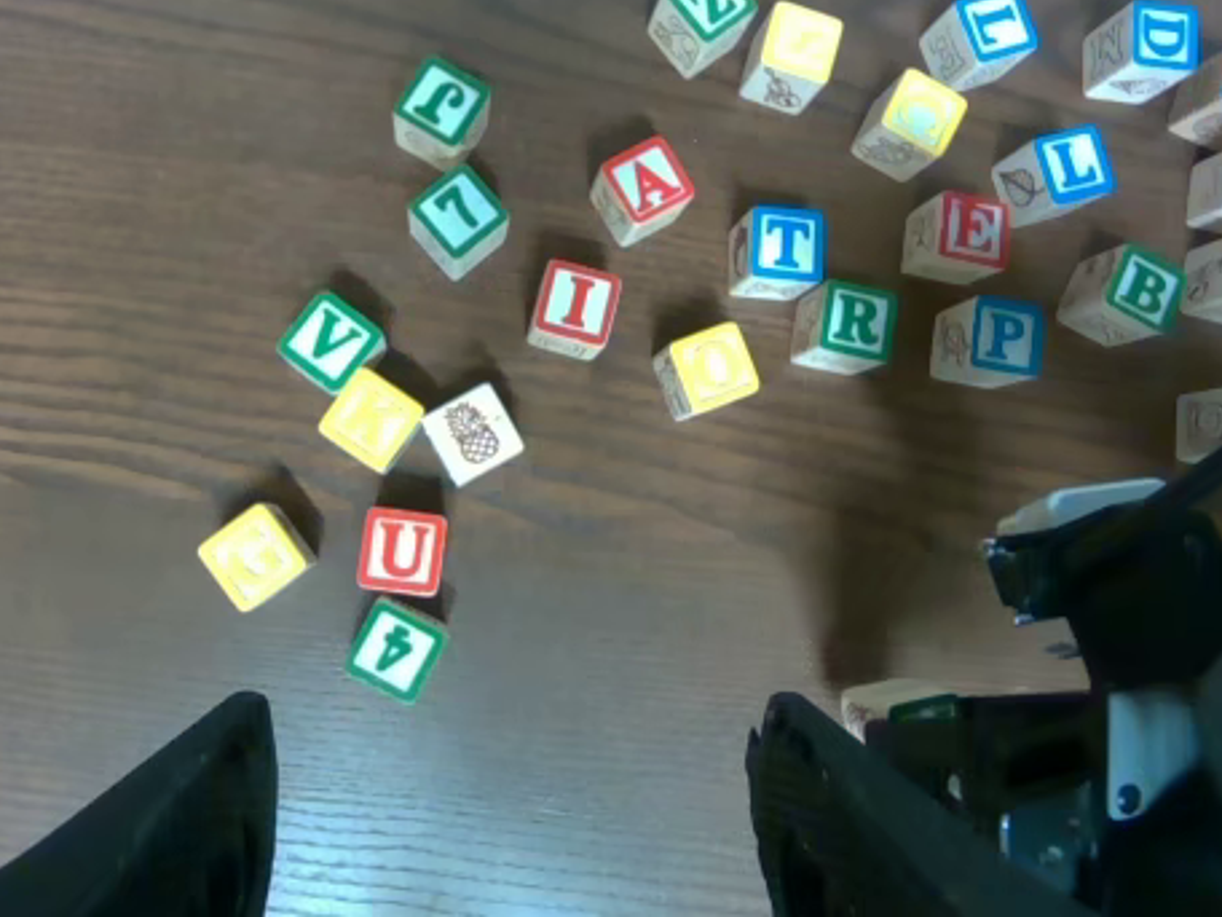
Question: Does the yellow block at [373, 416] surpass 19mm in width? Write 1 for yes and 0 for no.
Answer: 1

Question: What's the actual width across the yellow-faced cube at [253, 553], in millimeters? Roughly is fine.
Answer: 34

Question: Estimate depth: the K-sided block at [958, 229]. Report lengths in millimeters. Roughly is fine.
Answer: 359

